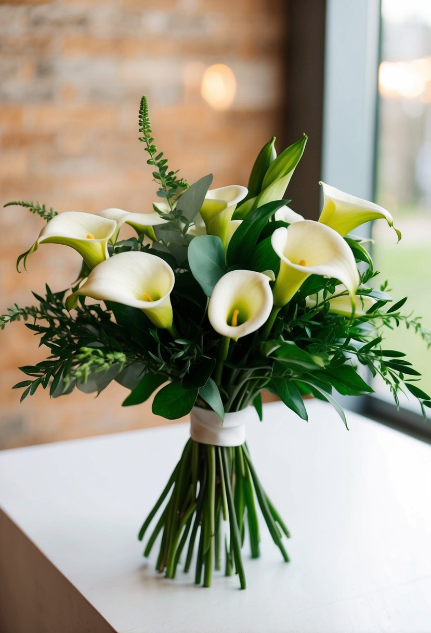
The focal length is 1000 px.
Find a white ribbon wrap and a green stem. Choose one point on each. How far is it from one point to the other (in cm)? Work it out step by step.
White ribbon wrap: at (219, 428), depth: about 112.9 cm
Green stem: at (234, 521), depth: about 113.0 cm
Difference across the image: about 10.7 cm
Depth difference = 113.0 - 112.9 = 0.1 cm
Total distance = sqrt(difference across the image^2 + depth difference^2) = sqrt(10.7^2 + 0.1^2) = 10.7 cm
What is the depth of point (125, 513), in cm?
135.2
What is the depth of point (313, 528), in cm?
130.7
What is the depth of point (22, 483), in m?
1.445
